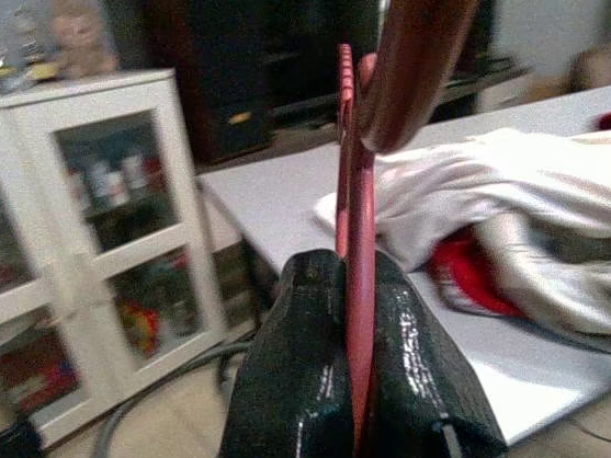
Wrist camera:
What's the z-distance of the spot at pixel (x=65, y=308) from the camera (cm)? About 94.8 centimeters.
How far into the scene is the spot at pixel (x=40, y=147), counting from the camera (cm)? About 84.7 centimeters.
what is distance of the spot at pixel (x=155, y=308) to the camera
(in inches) About 43.3 inches.
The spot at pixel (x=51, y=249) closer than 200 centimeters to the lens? Yes.
